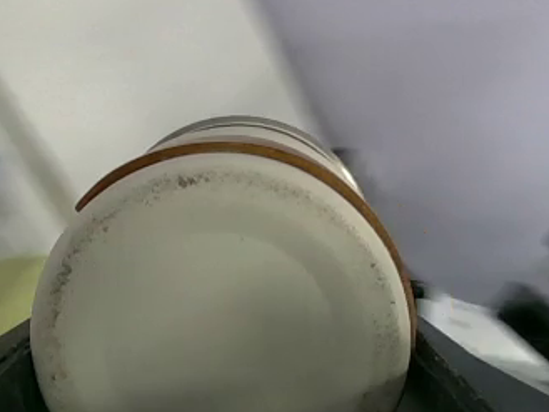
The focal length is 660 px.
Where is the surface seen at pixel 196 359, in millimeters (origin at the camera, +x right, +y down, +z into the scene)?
(-13, 26, 108)

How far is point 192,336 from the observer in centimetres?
10.7

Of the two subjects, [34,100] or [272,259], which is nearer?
[272,259]

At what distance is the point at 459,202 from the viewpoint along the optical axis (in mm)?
839

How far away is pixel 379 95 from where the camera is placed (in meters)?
0.797

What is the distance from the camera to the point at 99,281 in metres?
0.105

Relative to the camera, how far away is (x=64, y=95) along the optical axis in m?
0.479

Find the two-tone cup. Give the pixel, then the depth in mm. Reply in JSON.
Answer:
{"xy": [222, 334], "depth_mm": 108}

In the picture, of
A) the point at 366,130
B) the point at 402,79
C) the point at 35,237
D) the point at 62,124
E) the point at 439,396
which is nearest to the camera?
the point at 439,396

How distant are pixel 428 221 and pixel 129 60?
48.7cm

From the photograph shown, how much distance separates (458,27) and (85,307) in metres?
0.679

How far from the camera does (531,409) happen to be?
85mm

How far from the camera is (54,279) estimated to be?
106 millimetres

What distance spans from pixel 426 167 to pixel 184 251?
0.754m

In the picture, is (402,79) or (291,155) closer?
(291,155)

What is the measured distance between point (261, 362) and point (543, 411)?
45 mm

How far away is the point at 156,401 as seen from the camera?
0.357 ft

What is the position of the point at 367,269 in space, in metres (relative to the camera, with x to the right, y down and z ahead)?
(0.015, 0.010, 0.107)
